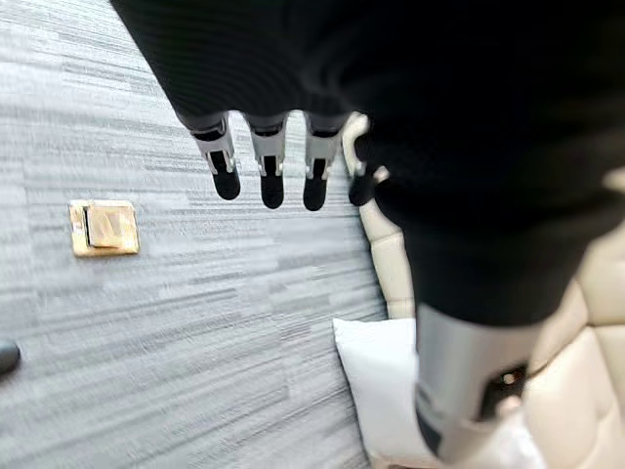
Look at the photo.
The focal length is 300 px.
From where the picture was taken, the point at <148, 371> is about 60.6 cm away.
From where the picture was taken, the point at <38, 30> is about 62.4 cm away.
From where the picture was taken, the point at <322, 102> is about 7.7 cm away.
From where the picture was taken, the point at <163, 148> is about 73.1 cm away.
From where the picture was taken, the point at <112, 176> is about 64.8 cm away.
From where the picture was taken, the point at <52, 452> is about 49.5 cm away.
